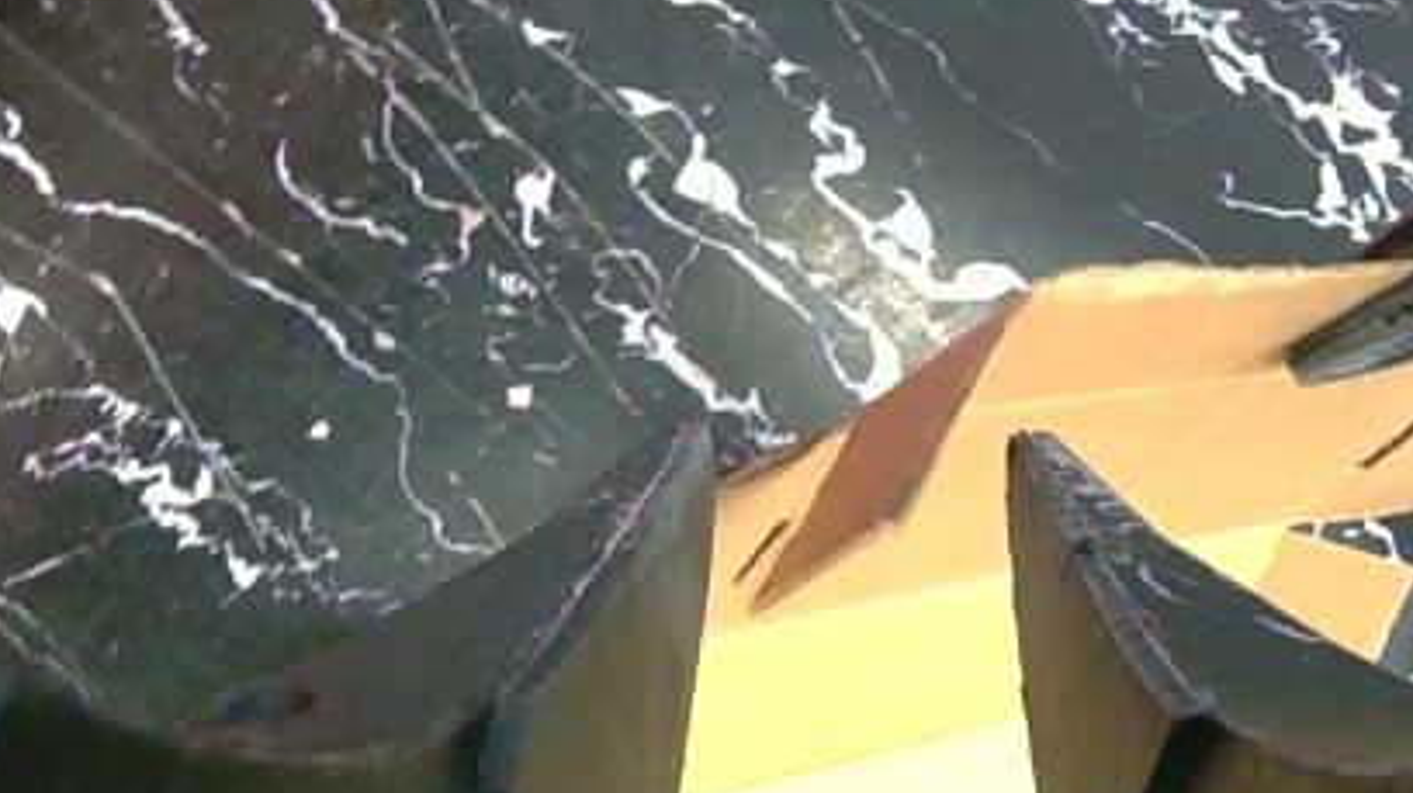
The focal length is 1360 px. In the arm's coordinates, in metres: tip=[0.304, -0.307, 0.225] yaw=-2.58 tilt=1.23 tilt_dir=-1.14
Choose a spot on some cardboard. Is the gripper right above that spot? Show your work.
Cardboard: pixel (860, 597)
Spot straight below the gripper: (558, 633)
Offset right in the picture ≈ 0.052 m
Offset up in the picture ≈ 0.004 m
Picture right, in the arm's axes = (cos(yaw), sin(yaw)) = (cos(-2.58), sin(-2.58)) = (-0.846, -0.533)
Picture up, in the arm's axes = (-sin(yaw), cos(yaw)) = (0.533, -0.846)
Move = offset right × picture right + offset up × picture up = 0.052 × (-0.846, -0.533) + 0.004 × (0.533, -0.846) = (-0.042, -0.031) m
Goal = tip + move = (0.304, -0.307) + (-0.042, -0.031) = (0.262, -0.338) m
Distance to move = √((-0.042)² + (-0.031)²) = 0.052 m
Lined up (within 0.02 m)? 0.052 ≥ 0.02, so no
